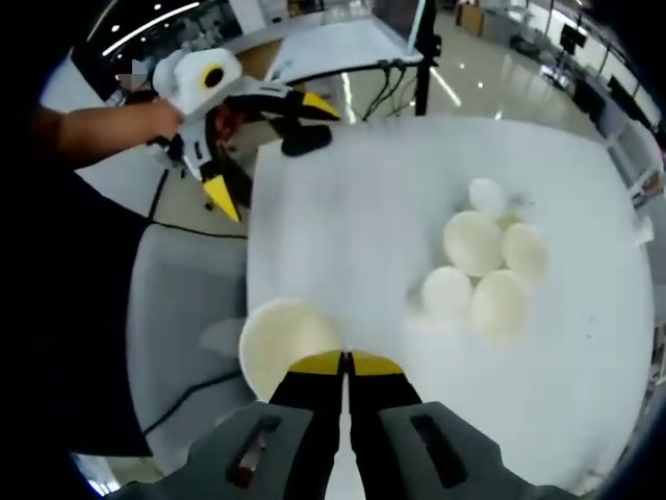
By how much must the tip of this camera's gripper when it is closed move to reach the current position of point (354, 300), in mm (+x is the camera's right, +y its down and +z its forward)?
(3, 7, 160)

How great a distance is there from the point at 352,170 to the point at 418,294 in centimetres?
22.5

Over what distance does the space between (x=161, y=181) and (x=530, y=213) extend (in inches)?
98.70

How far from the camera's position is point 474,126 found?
35.6cm

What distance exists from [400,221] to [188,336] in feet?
1.14

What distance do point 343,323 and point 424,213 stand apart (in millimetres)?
196

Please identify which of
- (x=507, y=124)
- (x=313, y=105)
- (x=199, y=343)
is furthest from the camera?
(x=507, y=124)

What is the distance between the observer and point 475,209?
220 millimetres

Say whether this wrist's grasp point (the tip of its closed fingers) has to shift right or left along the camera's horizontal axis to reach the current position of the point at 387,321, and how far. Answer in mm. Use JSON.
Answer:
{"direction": "right", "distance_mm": 45}

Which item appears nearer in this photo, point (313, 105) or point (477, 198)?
point (313, 105)

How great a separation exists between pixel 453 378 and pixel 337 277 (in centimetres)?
21.5

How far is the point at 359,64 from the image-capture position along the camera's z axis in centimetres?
25.1

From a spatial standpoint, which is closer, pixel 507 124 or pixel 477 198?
pixel 477 198

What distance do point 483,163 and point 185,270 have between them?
1.716 feet

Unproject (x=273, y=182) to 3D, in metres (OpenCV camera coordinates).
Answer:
(-0.128, -0.127, 0.372)

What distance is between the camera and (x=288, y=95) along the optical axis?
6.88 inches

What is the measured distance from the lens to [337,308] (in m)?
0.29

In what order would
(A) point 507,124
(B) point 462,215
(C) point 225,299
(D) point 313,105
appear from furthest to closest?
(A) point 507,124 → (C) point 225,299 → (B) point 462,215 → (D) point 313,105

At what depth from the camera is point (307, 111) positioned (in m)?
0.19

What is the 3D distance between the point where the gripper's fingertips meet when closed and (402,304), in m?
0.16

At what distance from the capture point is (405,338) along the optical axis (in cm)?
26.2

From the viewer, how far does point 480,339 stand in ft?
0.80

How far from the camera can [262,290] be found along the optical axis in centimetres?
31.1

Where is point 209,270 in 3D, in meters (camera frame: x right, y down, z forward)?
(-0.203, 0.026, 0.289)

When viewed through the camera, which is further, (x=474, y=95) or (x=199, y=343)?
(x=474, y=95)

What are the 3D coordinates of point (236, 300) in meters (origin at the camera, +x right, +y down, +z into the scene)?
(-0.172, 0.076, 0.319)

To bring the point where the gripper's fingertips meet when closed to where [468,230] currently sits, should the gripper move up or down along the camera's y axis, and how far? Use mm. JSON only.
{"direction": "up", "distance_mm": 80}
